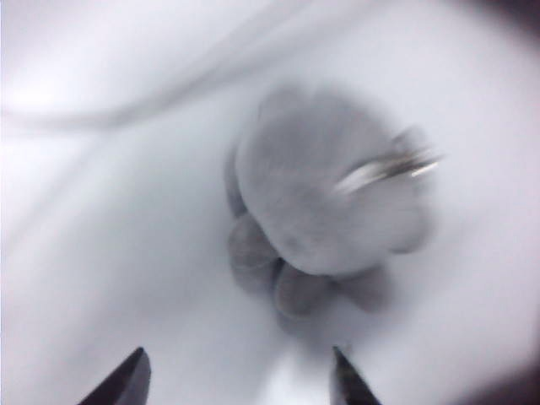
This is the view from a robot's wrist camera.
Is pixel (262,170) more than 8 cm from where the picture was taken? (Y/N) Y.
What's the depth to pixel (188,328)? 15.3 cm from the camera.
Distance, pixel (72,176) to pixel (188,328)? Looks like 7.5 cm.
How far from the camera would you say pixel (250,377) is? I'd say 15.3 cm.
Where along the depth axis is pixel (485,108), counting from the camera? It's about 16.0 cm away.
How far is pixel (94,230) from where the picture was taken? Approximately 15.2 cm.
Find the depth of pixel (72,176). Approximately 15.1 cm.
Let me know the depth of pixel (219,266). I'd say 15.4 cm.
